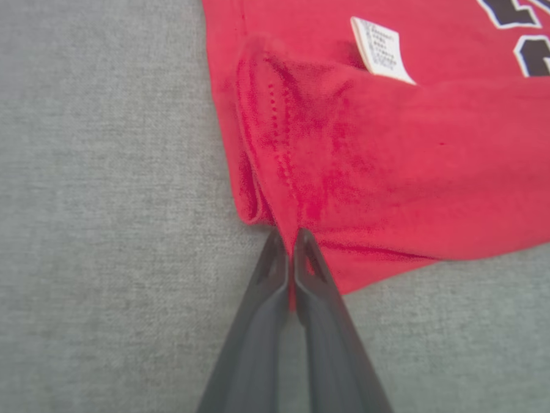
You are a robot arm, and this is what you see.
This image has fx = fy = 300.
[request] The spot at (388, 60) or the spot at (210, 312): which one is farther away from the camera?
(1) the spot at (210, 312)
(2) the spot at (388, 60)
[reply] 2
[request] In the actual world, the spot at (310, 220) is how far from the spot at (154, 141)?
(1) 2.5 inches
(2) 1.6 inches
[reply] 1
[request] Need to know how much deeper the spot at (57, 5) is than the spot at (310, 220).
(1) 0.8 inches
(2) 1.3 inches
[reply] 2
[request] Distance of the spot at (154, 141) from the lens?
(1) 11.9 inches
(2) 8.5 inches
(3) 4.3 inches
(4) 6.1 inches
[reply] 3
